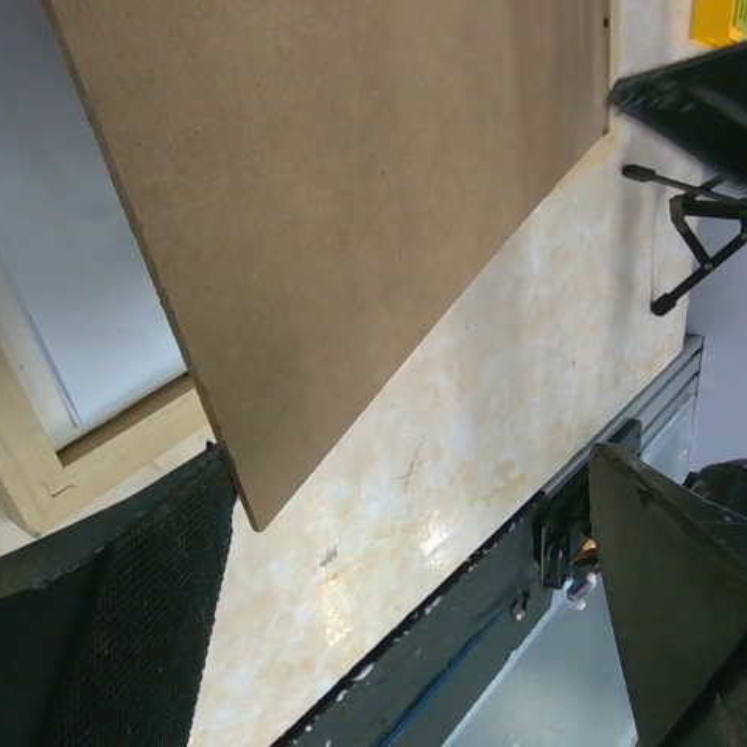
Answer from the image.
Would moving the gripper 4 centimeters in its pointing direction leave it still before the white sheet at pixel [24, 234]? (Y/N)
Y.
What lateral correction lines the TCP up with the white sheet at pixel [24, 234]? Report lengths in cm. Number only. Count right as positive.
-10.7
